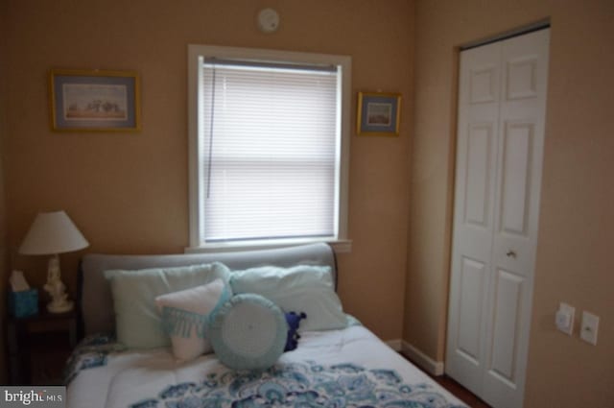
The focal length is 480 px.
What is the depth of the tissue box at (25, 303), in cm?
243.6
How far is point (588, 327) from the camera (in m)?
2.066
